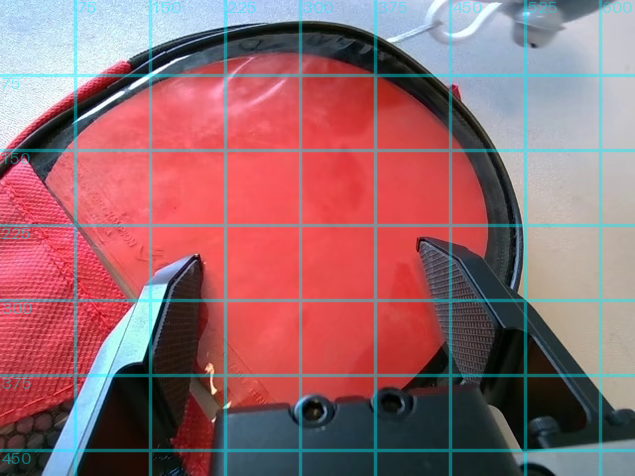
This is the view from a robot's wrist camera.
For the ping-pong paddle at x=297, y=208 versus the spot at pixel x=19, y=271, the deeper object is the ping-pong paddle at x=297, y=208.
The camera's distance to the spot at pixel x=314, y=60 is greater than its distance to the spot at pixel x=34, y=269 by 2 inches.
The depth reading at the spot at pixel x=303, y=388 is 5 inches.
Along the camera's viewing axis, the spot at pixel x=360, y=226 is 6 inches out.
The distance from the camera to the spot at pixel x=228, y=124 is 6 inches.
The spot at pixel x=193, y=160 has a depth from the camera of 6 inches.
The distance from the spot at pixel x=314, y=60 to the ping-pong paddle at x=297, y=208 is 3 inches.
